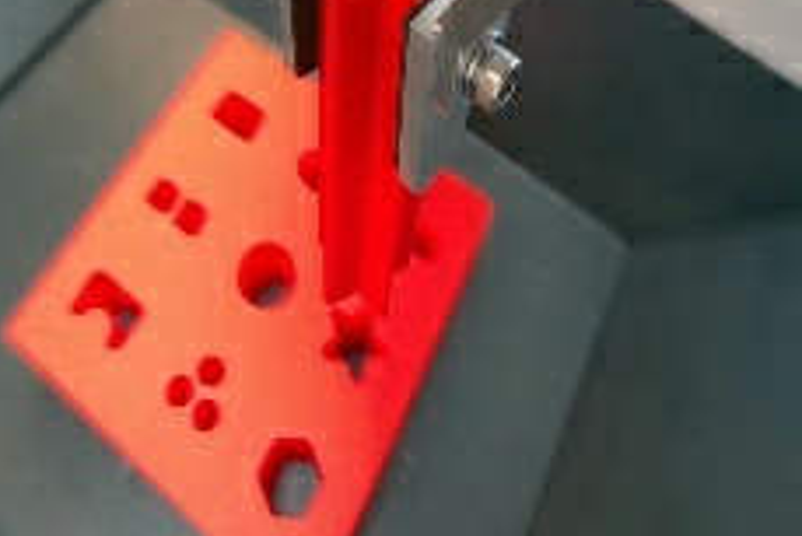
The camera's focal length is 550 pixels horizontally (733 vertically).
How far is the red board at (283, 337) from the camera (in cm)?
34.0
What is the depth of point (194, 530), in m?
0.34
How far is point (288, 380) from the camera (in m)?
0.33
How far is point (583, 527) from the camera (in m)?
0.32
